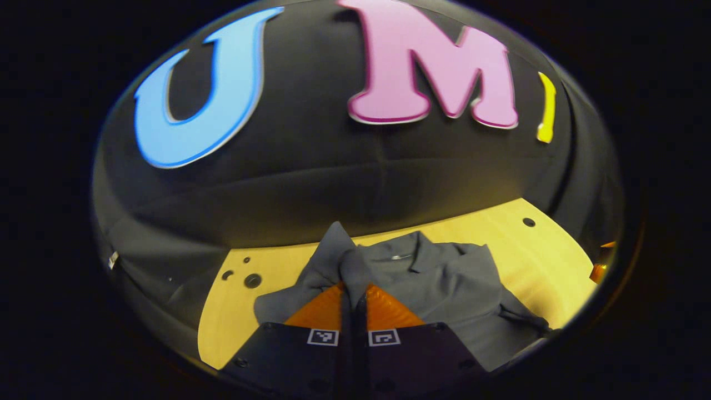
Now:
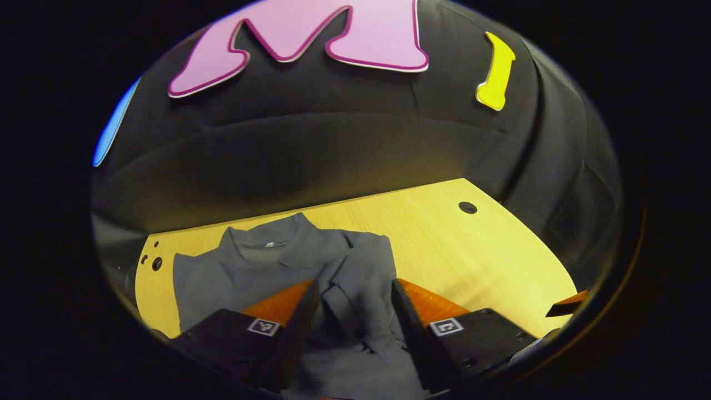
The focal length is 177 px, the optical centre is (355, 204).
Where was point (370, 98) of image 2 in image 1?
[486, 146]
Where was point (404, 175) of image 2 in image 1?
[488, 199]
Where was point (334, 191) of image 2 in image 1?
[444, 212]
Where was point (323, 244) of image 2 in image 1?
[441, 254]
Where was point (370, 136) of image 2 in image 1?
[479, 172]
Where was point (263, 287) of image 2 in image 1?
[405, 292]
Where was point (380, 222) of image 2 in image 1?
[472, 236]
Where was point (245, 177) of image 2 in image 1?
[392, 200]
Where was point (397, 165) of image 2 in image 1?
[487, 192]
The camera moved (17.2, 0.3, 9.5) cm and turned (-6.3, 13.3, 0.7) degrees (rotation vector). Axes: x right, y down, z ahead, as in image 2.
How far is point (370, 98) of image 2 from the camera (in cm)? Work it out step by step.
In image 1: (486, 146)
Lens distortion: too large to triangulate
Depth ≈ 20.7 cm
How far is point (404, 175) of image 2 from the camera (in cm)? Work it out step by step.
In image 1: (488, 199)
Lens distortion: too large to triangulate
Depth ≈ 39.5 cm
